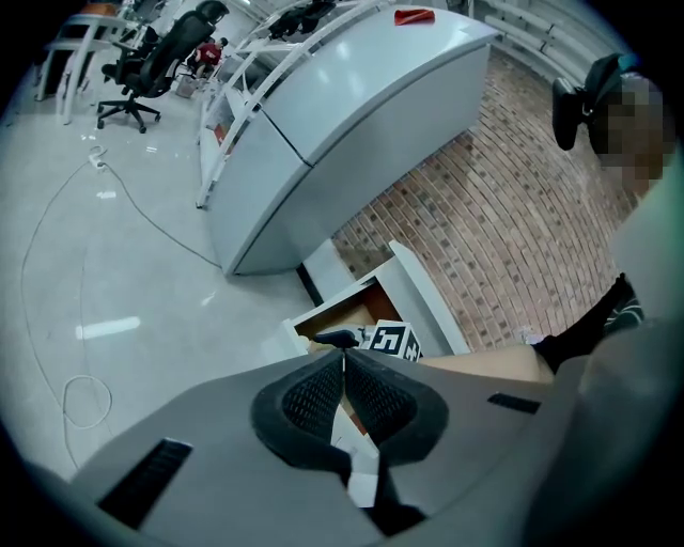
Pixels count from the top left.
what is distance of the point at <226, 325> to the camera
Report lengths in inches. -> 25 inches
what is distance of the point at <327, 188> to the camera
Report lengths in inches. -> 24 inches
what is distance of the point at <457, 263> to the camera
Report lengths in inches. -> 31 inches
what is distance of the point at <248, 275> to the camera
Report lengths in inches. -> 35 inches
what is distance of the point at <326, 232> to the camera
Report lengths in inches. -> 39 inches
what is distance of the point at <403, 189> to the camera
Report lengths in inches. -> 34 inches
